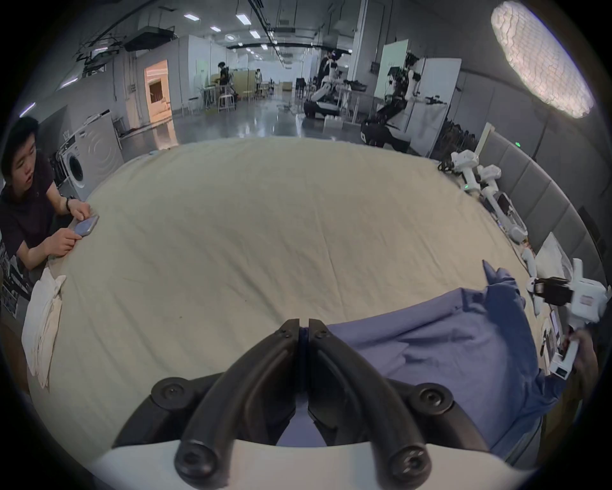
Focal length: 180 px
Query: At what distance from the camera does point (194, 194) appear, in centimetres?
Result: 34.5 cm
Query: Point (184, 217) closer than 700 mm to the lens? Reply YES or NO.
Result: YES
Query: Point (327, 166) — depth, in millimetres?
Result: 479 mm
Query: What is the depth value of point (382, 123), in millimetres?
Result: 1925 mm
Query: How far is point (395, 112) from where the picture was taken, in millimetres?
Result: 1779 mm
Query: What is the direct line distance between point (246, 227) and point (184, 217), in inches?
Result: 5.5 in
